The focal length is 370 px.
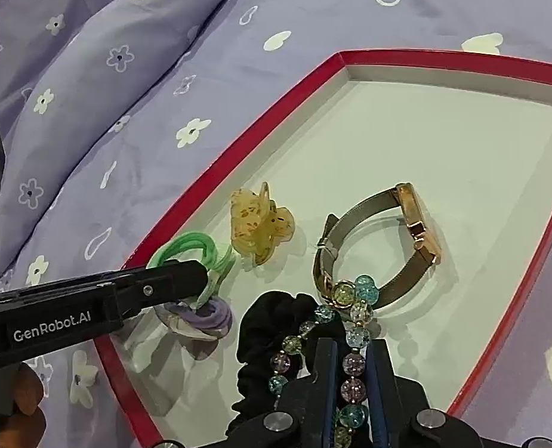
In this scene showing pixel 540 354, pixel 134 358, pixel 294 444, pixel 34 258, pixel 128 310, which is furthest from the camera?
pixel 34 258

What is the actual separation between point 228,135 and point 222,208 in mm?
93

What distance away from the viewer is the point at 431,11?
0.28m

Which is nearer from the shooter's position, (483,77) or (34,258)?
(483,77)

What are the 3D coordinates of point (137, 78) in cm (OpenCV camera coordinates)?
(-23.1, -23.5, 53.4)

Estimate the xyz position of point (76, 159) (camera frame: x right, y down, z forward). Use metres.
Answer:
(-0.316, -0.104, 0.511)

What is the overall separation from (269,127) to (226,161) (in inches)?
1.67

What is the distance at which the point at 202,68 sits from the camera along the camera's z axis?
47.8 cm

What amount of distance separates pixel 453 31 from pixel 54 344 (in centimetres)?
34.7

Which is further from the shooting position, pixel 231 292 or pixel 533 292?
pixel 231 292

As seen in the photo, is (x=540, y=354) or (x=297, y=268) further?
(x=297, y=268)

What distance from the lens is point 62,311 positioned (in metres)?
0.11

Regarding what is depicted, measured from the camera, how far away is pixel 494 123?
0.18m

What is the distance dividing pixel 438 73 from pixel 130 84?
1.565 ft

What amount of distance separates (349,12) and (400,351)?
14.28 inches

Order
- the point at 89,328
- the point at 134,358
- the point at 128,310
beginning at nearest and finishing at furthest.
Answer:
the point at 89,328
the point at 128,310
the point at 134,358

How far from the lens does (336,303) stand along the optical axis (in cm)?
14.6

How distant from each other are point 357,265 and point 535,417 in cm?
10.7

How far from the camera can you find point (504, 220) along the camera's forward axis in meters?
0.14

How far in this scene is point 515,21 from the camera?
224 millimetres

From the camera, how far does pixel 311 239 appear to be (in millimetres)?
199

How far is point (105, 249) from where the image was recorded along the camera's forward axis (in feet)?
1.00

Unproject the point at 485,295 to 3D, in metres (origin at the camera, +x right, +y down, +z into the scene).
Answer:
(0.084, 0.028, 0.128)
